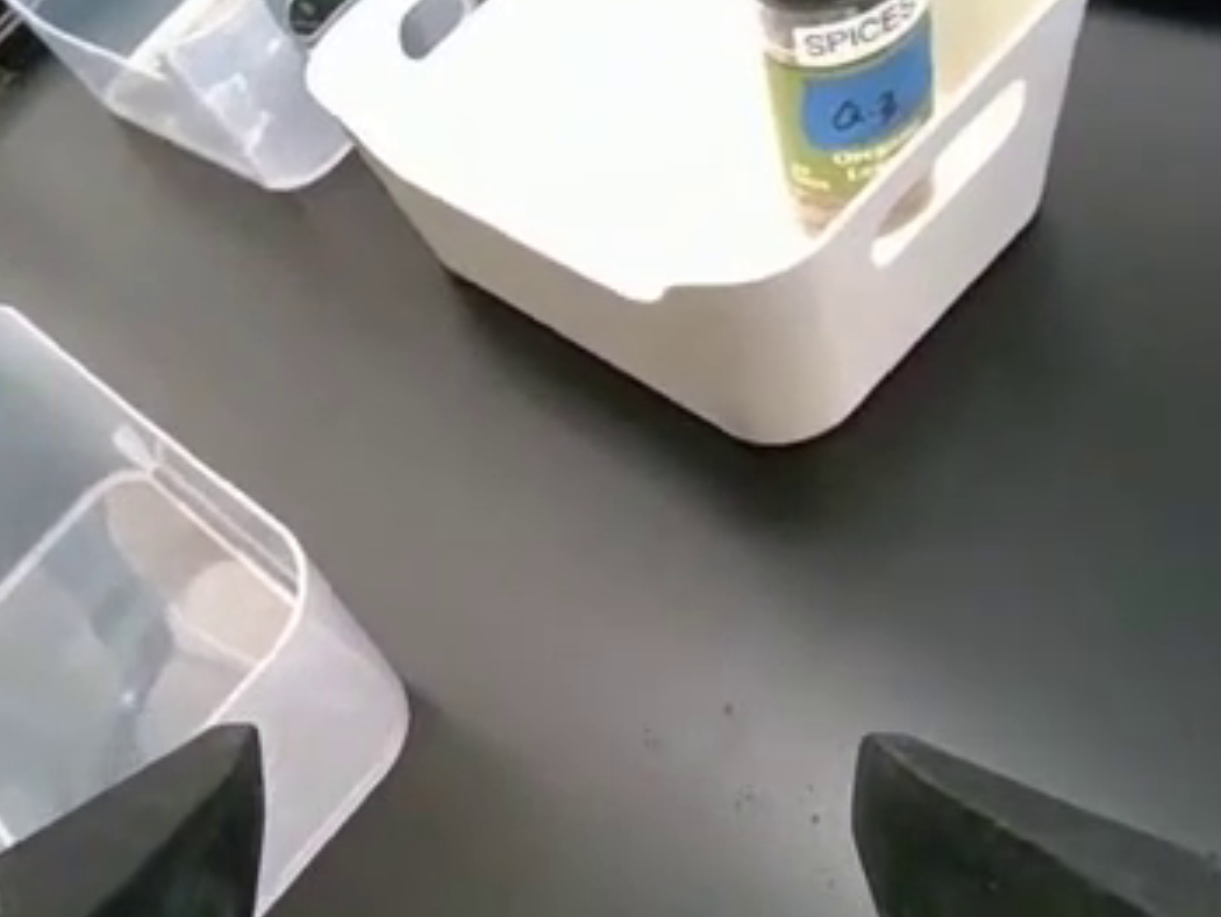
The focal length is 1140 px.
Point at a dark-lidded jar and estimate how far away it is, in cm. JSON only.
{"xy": [852, 71], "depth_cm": 29.2}
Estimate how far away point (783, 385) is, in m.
0.30
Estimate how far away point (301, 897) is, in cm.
32.1
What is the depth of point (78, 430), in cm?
40.7
